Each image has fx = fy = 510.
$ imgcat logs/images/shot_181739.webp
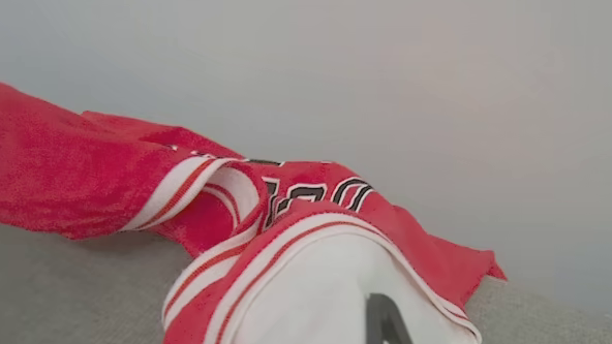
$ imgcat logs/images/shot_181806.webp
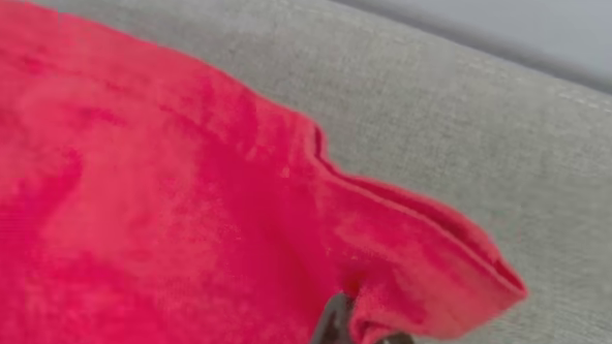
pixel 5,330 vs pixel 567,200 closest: Pixel 5,330.
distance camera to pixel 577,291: 183 millimetres.
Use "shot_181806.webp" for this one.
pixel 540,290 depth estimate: 183 millimetres.
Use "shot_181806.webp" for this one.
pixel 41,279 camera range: 169 millimetres.
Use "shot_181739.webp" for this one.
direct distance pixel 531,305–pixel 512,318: 17 millimetres.
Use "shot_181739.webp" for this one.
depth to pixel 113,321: 235 millimetres.
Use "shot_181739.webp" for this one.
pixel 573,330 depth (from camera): 243 millimetres.
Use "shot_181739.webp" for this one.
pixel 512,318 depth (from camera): 247 millimetres.
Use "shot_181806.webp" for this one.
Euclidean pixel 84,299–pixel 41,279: 16 millimetres.
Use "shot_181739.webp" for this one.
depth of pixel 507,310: 251 millimetres.
